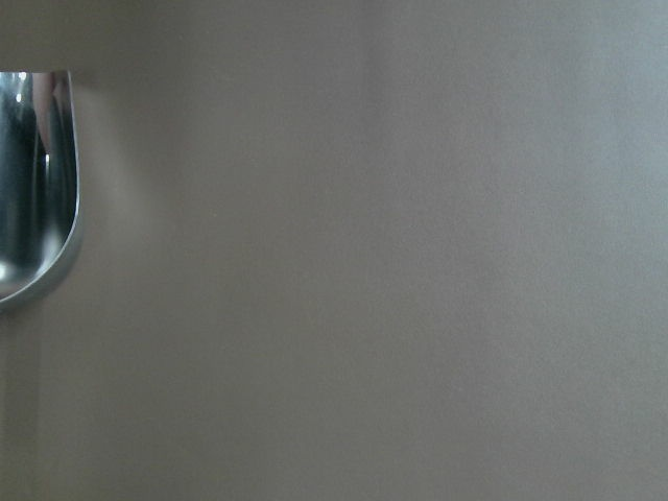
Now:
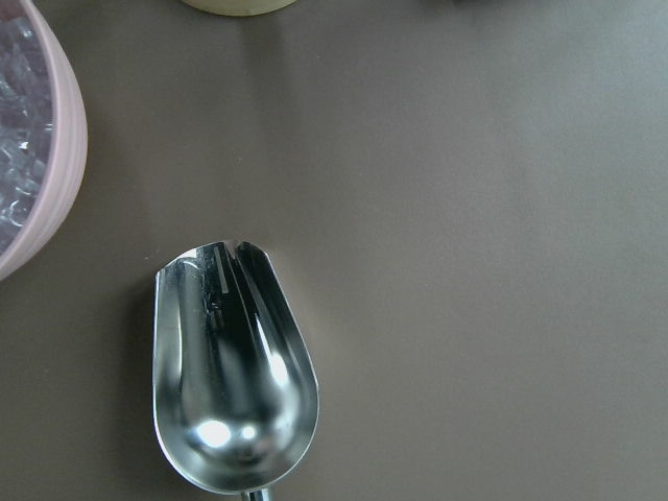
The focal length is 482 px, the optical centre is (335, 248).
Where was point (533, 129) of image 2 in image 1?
[401, 21]
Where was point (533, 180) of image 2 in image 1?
[392, 71]
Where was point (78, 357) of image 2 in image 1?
out of view
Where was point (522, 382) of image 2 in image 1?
[342, 291]
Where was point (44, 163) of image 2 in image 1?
out of view
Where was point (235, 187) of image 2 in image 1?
[71, 21]
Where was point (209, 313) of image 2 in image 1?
out of view
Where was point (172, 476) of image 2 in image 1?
out of view
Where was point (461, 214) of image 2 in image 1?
[307, 92]
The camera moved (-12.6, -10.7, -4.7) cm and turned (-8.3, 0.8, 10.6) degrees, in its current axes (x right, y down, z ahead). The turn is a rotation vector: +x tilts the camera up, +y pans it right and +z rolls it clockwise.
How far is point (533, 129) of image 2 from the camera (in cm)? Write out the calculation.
Match in image 1: (401, 21)
Lens distortion: small
Without the rotation = (401, 21) rotated by (8.3, -0.8, -10.6) degrees = (346, -79)
Parallax in y = -79 − 129 = -208 px
Pixels from centre = -79 − 248 = -327 px
Depth = (focal length × move down − pixels from centre × move ahead) / parallax = (482 × (-10.7) − (-327) × (-4.7)) / (-208) = (-5157.4 − 1536.9) / (-208) = -6694.3 / (-208) = 32.2 cm
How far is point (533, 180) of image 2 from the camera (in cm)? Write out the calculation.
Match in image 1: (392, 71)
Lens distortion: small
Without the rotation = (392, 71) rotated by (8.3, -0.8, -10.6) degrees = (346, -20)
Parallax in y = -20 − 180 = -200 px
Pixels from centre = -20 − 248 = -268 px
Depth = (focal length × move down − pixels from centre × move ahead) / parallax = (482 × (-10.7) − (-268) × (-4.7)) / (-200) = (-5157.4 − 1259.6) / (-200) = -6417 / (-200) = 32.1 cm
